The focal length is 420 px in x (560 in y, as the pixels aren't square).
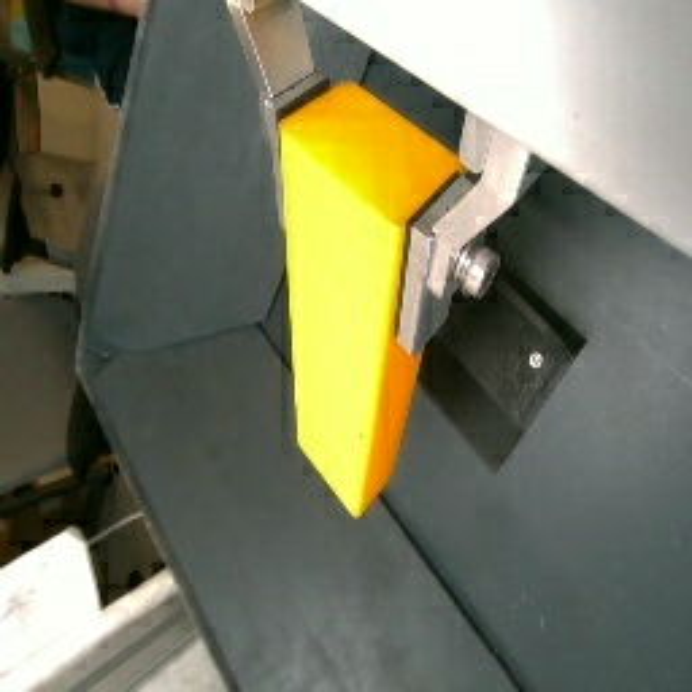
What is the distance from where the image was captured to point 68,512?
250.6 centimetres

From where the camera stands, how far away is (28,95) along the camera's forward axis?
211.5 cm

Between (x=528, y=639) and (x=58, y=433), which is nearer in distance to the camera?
(x=528, y=639)

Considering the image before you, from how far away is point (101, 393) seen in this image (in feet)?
1.79

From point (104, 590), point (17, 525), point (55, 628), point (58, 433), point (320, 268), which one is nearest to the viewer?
point (320, 268)

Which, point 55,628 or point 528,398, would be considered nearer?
point 528,398

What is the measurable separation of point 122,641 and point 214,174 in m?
0.39

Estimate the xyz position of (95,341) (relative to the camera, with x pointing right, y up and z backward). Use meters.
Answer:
(-0.324, 0.004, -0.560)

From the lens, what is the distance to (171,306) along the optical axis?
540mm

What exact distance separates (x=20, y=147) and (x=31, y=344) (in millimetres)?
1357

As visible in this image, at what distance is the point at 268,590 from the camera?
0.44 metres

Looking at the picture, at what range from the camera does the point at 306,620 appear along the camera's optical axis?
42.7cm

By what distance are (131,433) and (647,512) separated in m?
0.54

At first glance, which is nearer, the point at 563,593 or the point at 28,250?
the point at 563,593

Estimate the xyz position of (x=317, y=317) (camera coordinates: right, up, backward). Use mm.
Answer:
(-8, 8, -164)

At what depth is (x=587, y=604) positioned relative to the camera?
35.8 centimetres

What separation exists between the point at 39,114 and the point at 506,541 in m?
2.62

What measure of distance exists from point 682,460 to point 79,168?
2745mm

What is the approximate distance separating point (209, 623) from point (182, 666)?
0.308 feet

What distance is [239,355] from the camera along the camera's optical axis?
549 millimetres

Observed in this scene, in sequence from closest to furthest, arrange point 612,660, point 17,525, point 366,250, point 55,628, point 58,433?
point 366,250 < point 612,660 < point 55,628 < point 58,433 < point 17,525

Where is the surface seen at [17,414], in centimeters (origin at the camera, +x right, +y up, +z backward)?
(-79.3, -12.8, -103.3)

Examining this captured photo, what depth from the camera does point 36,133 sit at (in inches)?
83.69
